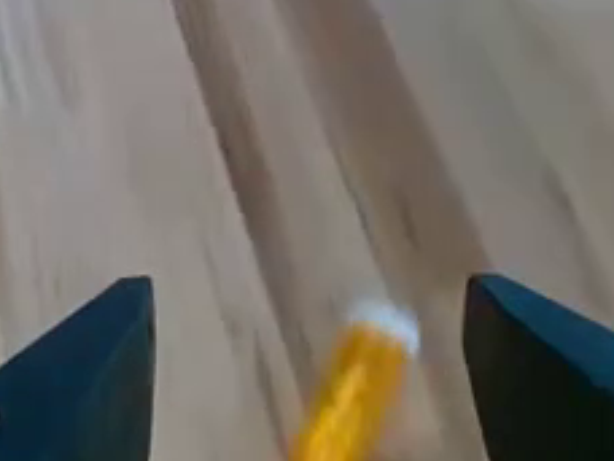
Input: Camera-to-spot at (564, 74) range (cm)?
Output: 39.2
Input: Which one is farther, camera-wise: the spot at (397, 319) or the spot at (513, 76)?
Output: spot at (513, 76)
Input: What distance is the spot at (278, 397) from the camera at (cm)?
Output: 31.1
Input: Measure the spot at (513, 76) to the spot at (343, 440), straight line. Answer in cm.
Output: 18.2
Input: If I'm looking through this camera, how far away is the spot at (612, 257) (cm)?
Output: 35.5
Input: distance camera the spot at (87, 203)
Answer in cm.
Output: 33.2
